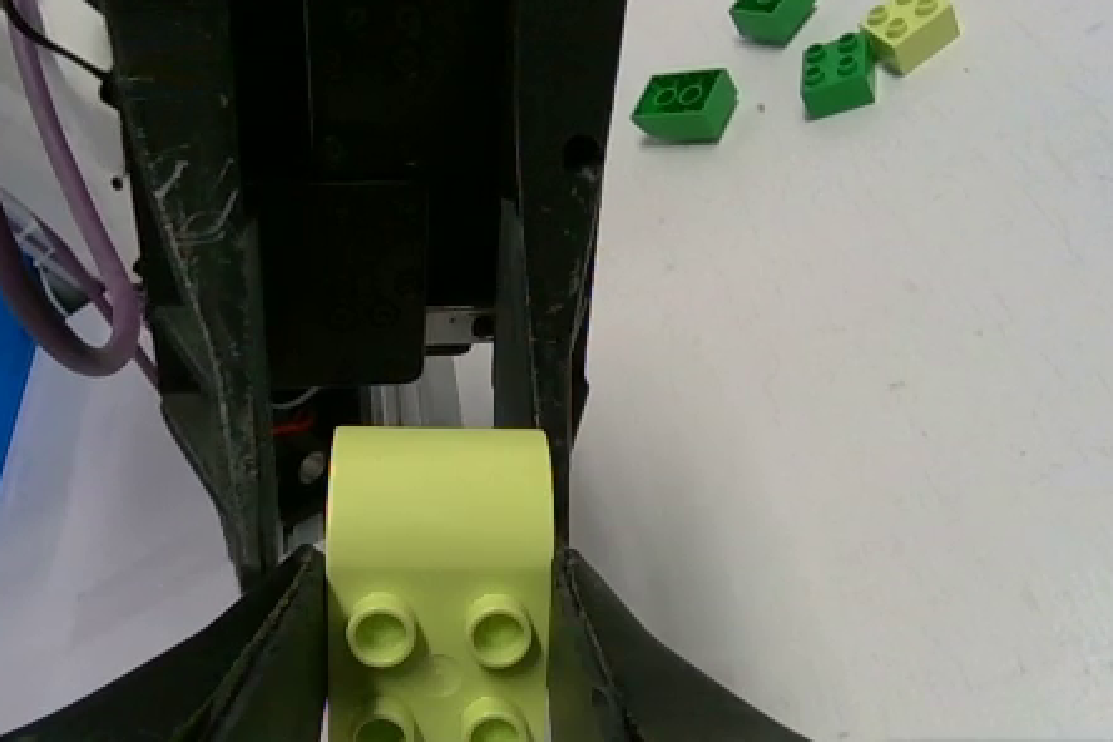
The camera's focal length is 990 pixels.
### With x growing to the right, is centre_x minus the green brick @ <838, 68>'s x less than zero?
yes

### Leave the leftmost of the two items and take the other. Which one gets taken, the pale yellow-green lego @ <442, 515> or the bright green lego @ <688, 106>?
the bright green lego

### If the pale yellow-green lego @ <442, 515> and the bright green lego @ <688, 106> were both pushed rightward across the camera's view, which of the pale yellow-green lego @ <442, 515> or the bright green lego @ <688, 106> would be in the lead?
the bright green lego

